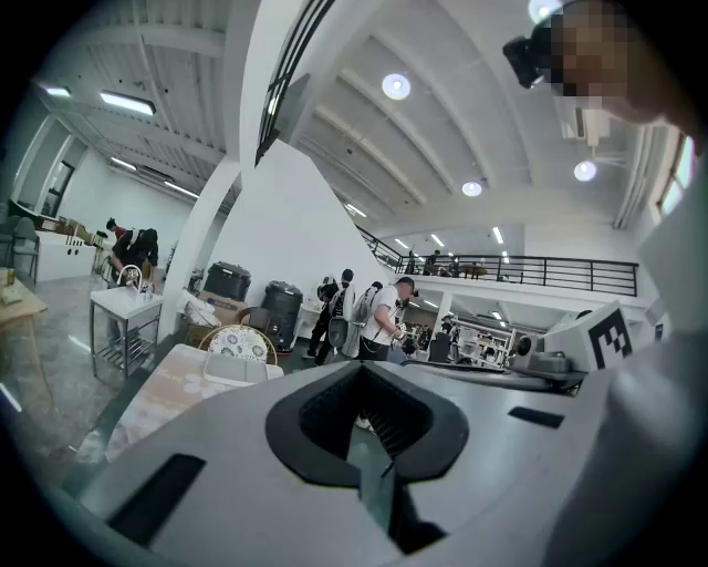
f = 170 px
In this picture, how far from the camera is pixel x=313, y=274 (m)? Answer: roughly 3.14m
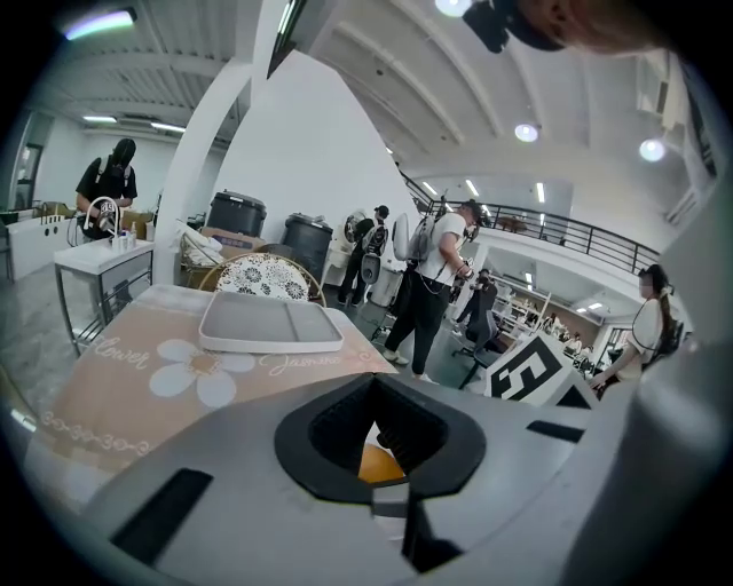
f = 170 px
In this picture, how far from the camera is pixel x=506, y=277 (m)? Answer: roughly 5.88m
